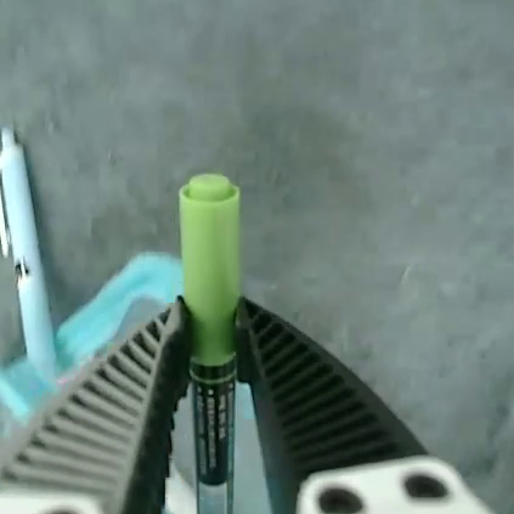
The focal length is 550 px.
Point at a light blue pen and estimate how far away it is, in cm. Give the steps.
Location: (12, 188)
Endpoints: (1, 131), (41, 375)
Apparent size = √((41 - 1)² + (375 - 131)²) = 247 px
Real size ≈ 11.1 cm
Depth = focal length · real size / apparent size = 550 · 11.1 / 247 = 24.7 cm
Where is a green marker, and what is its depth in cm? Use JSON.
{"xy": [209, 210], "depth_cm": 11.4}
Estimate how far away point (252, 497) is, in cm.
25.5
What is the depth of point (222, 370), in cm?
13.3
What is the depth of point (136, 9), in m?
0.264
